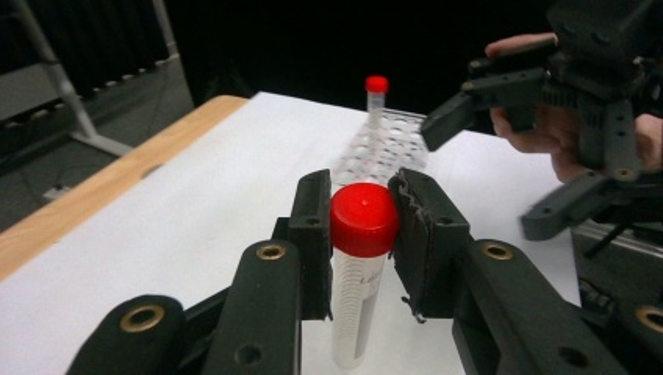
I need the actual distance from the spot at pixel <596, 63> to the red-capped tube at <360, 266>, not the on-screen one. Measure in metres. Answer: Approximately 0.194 metres
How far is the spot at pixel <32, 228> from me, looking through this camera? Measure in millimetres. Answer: Approximately 398 millimetres
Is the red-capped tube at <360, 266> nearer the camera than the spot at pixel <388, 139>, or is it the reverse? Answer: The red-capped tube at <360, 266>
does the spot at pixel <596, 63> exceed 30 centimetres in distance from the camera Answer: No
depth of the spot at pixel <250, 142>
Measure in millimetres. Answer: Approximately 503 millimetres
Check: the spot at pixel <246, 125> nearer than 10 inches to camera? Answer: No
